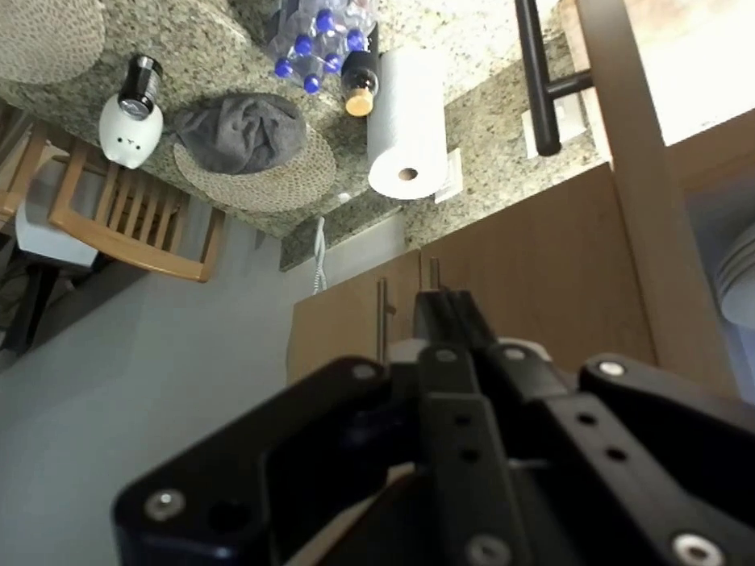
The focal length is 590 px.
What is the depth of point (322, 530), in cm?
11.3
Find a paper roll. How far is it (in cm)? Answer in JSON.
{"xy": [407, 117], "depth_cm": 113.6}
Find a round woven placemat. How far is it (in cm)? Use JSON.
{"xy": [27, 39], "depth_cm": 108.5}
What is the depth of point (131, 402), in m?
1.999
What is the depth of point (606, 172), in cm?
65.9
